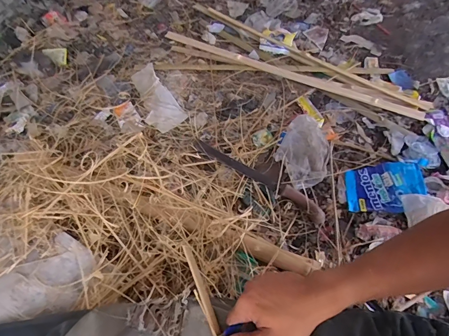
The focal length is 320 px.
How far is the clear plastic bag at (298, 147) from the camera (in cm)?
88.6
